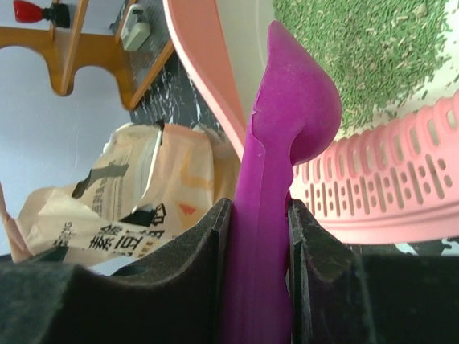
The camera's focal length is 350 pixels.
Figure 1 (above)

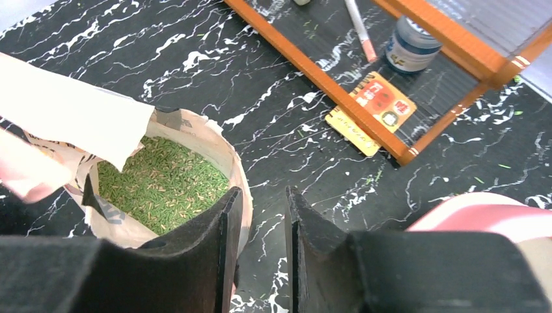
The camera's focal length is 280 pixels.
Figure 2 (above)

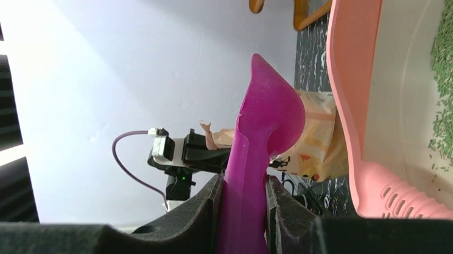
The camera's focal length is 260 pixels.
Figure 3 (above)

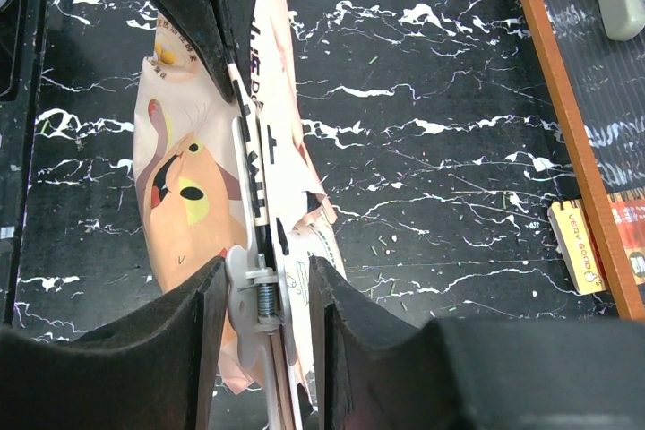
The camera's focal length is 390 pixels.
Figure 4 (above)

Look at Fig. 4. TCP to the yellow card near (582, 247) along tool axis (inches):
4.2
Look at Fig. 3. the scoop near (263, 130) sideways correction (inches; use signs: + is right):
0.4
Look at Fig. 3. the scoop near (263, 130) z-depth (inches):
6.4
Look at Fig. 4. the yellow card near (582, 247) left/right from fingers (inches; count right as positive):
10.2
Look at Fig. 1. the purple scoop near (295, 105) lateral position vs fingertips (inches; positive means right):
0.7
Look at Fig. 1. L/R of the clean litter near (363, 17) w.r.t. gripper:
right
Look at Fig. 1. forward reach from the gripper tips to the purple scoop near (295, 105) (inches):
1.9
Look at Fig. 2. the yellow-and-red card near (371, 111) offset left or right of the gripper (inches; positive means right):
5.5
